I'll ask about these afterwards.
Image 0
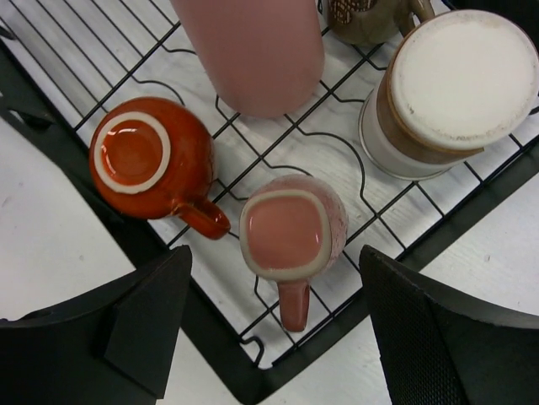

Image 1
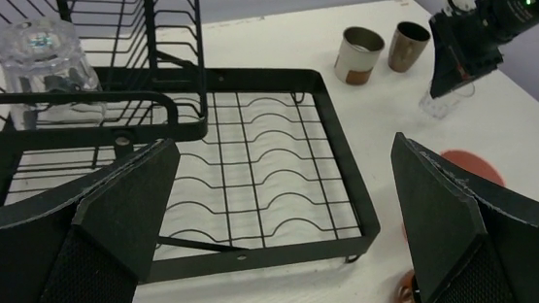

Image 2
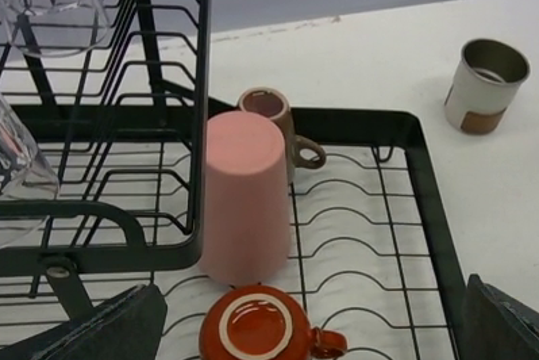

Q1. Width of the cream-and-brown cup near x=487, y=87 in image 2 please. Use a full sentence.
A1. The physical width of the cream-and-brown cup near x=487, y=87 in image 2 comes out to 7.2 cm.

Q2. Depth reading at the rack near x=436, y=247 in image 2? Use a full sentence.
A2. The depth at the rack near x=436, y=247 in image 2 is 47.6 cm.

